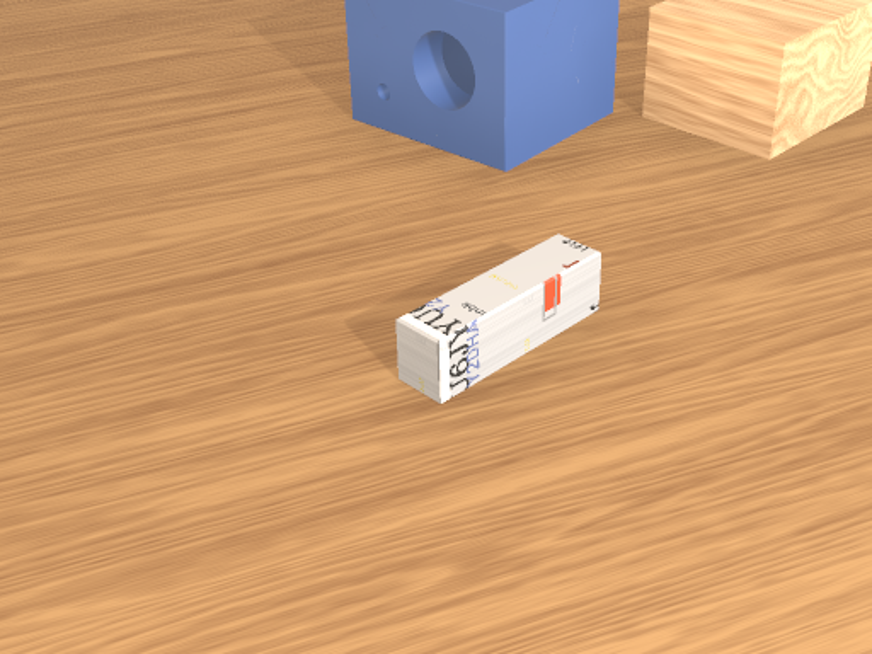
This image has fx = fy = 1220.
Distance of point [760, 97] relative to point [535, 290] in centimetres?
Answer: 17.1 cm
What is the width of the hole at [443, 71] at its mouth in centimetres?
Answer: 3.3 cm
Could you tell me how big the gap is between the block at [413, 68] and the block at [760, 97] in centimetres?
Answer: 1.3 cm
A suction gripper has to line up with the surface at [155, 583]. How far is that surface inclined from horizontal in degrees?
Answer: 0 degrees
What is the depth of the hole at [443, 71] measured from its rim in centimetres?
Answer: 1.8 cm
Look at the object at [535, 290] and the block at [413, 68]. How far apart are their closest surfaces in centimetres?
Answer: 9.4 cm
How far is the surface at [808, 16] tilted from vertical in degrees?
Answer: 90 degrees
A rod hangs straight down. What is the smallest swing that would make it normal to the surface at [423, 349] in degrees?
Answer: 90 degrees
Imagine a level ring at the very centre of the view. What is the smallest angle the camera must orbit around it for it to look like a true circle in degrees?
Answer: 57 degrees
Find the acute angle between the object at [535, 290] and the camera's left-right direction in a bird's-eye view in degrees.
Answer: 44 degrees
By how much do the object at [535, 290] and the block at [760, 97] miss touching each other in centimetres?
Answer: 13.7 cm
